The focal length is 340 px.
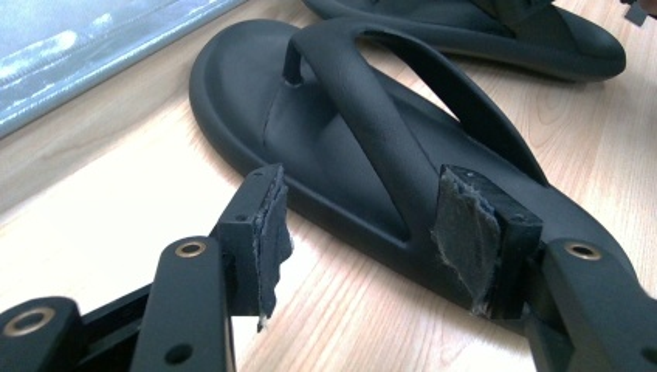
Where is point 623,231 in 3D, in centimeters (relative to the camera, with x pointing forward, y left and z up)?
(23.0, -20.3, -3.1)

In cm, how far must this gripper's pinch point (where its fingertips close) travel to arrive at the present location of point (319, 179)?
6.9

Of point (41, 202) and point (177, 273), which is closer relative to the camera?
point (177, 273)

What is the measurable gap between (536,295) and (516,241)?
0.012 metres

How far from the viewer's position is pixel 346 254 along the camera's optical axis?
182 millimetres

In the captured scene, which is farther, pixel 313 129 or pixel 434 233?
pixel 313 129

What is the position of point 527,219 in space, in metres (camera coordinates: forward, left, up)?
(0.072, -0.043, -0.007)

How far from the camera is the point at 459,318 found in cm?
17.8

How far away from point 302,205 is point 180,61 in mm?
131

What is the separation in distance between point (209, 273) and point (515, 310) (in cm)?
6.9

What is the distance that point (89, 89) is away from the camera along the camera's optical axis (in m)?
0.196

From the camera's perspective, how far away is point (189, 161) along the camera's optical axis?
0.188m

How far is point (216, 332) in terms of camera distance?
0.171ft

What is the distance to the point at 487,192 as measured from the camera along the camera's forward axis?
3.34 inches

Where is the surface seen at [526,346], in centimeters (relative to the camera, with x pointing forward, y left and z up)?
(17.8, -10.5, -8.6)

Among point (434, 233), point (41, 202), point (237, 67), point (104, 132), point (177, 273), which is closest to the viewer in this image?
point (177, 273)

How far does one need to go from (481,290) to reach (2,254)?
19.5cm

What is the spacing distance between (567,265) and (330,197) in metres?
0.121

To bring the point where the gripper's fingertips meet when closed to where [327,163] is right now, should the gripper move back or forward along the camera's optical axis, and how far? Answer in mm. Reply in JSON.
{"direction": "forward", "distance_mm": 70}

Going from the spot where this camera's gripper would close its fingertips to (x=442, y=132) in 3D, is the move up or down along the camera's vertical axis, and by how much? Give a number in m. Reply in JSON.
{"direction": "up", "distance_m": 0.036}

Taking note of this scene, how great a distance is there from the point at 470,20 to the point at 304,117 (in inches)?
7.13

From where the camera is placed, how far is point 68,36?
8.20 inches

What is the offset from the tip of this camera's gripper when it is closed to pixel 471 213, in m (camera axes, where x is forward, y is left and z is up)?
(-0.026, -0.027, -0.005)

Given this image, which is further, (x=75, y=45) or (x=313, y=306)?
(x=75, y=45)

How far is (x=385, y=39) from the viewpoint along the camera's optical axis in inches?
7.50

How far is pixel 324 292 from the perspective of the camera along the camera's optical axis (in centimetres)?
17.0

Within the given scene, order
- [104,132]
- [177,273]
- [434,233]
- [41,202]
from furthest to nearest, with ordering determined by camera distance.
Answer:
[104,132], [41,202], [434,233], [177,273]
